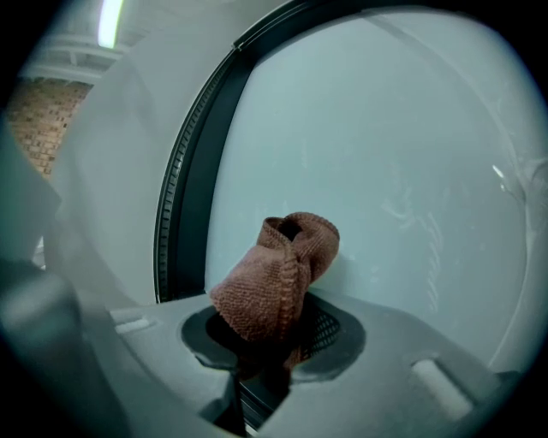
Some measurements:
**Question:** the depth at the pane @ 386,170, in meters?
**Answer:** The pane @ 386,170 sits about 0.076 meters away.

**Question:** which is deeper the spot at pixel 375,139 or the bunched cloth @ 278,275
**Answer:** I think the spot at pixel 375,139.

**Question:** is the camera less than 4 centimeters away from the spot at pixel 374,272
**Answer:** No.

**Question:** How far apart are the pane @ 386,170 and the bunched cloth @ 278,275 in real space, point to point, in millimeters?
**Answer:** Approximately 104 millimeters.

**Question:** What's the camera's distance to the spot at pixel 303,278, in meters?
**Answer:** Estimated at 0.062 meters.

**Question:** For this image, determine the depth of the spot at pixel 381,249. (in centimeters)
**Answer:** Around 7.3 centimeters.

